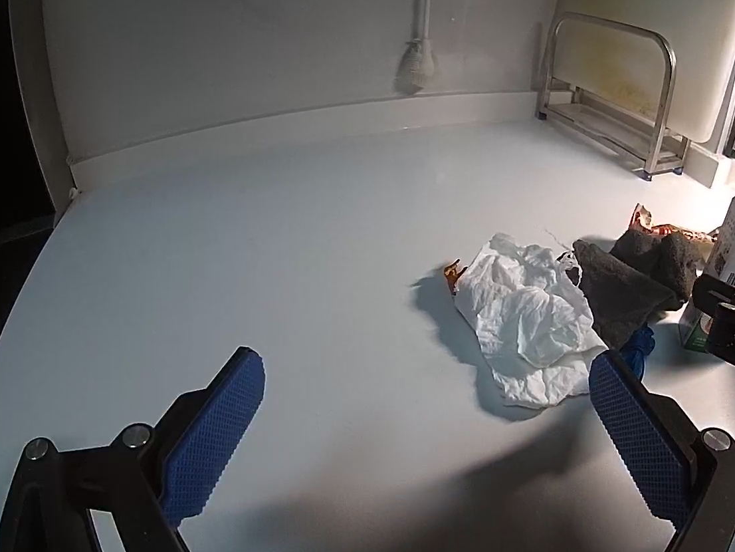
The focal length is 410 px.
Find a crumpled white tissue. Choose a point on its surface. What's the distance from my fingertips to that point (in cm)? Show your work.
Where the fingertips would meet: pixel (426, 343), depth ≈ 13.1 cm
Crumpled white tissue: pixel (527, 318), depth ≈ 21.2 cm
Forward = object depth - fingertip depth = 21.2 - 13.1 = 8.1 cm
Right of the fingertips ≈ 5.4 cm
Down from the fingertips ≈ 0.9 cm
Total distance = √(forward² + right² + down²) = √(8.1² + 5.4² + 0.9²) = 9.8 cm
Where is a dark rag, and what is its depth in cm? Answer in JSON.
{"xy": [621, 285], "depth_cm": 21.7}
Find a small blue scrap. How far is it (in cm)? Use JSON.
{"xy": [640, 342], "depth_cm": 19.9}
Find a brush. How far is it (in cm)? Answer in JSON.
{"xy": [426, 12], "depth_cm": 44.7}
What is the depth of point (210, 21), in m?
0.36
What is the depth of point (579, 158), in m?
0.46
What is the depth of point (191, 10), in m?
0.34
